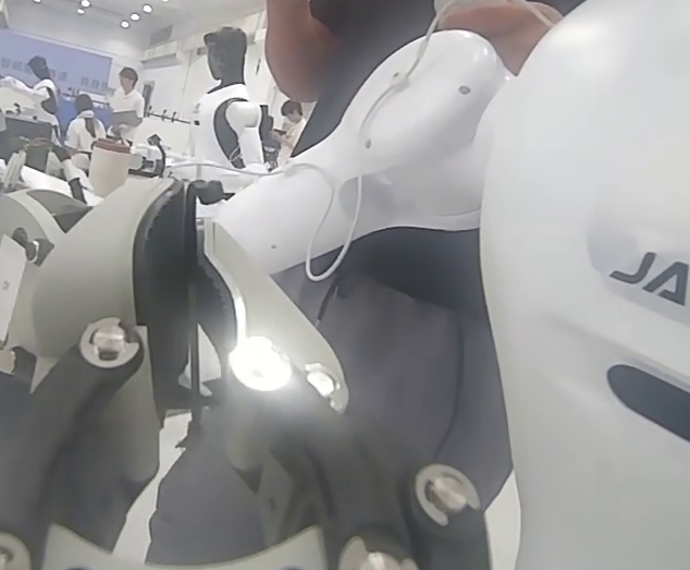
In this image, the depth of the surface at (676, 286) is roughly 7.7 in.
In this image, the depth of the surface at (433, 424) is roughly 25.9 in.
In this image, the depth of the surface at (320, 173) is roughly 16.9 in.
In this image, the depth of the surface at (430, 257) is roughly 23.4 in.
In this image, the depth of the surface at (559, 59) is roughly 11.0 in.
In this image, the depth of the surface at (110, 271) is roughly 4.1 in.
